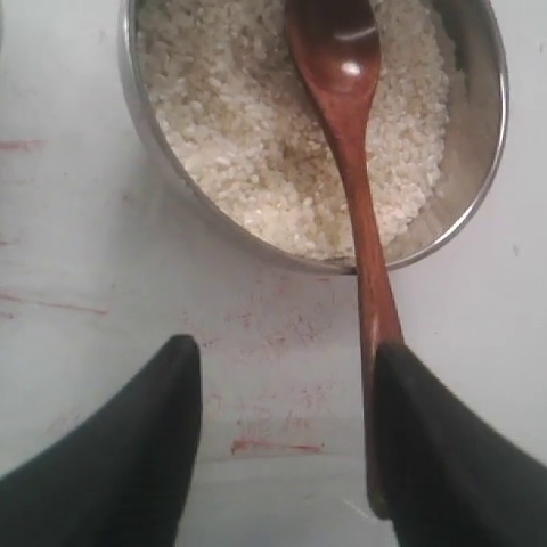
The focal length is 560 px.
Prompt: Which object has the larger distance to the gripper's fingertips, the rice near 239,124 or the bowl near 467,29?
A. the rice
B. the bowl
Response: B

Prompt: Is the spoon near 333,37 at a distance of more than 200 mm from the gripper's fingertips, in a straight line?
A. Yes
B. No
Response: B

